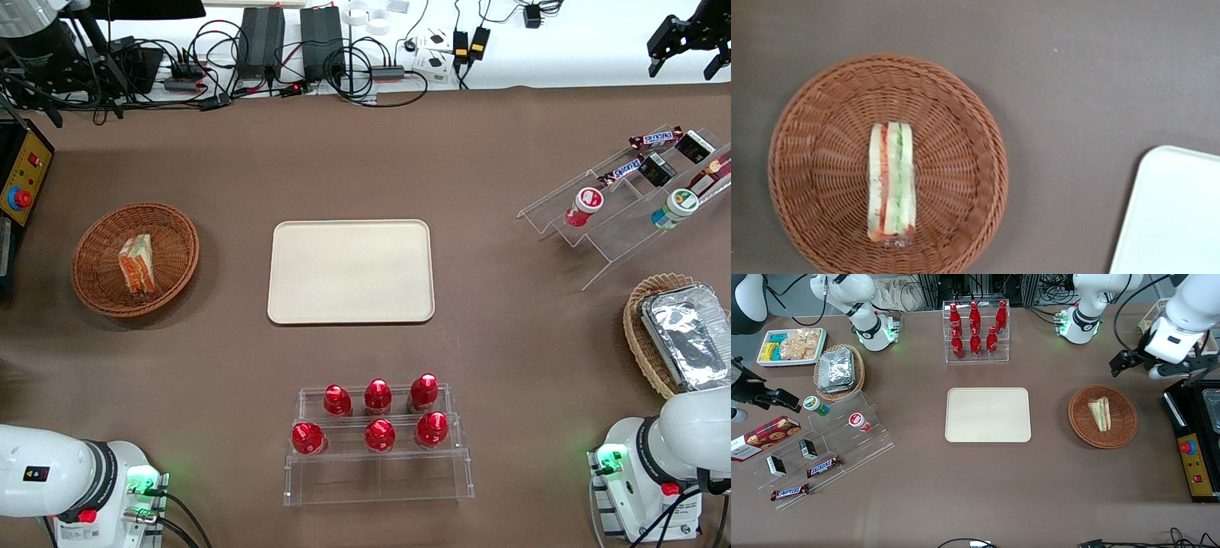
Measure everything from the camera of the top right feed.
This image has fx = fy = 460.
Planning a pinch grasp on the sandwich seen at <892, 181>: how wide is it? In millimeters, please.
That'd be about 51mm.
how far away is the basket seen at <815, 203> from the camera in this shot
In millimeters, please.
Close to 597mm.
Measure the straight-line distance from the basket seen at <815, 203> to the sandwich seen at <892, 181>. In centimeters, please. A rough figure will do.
My estimate is 15cm.
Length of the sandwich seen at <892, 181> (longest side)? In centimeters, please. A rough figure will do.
14cm or so.
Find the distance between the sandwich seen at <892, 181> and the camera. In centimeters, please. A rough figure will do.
The sandwich seen at <892, 181> sits about 51cm away.
